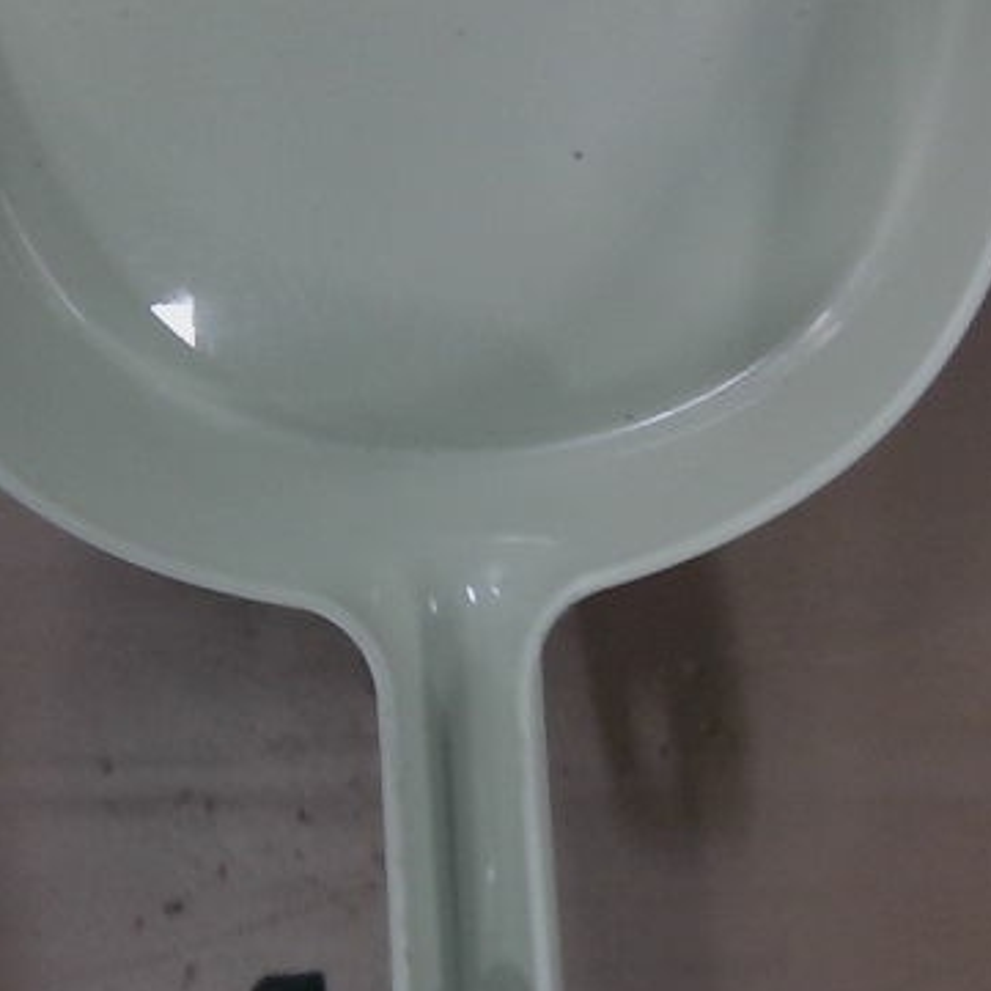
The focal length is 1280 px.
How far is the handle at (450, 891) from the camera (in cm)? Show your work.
Actual span ≈ 2.9 cm
Edges: (391, 895), (553, 886)
Apparent span = √((553 − 391)² + (895 − 886)²) = 162 px
Distance = focal length × actual span / apparent span = 1280 × 2.9 / 162 = 22.9 cm
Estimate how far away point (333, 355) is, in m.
0.279
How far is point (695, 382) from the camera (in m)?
0.277
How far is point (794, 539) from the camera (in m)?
0.292
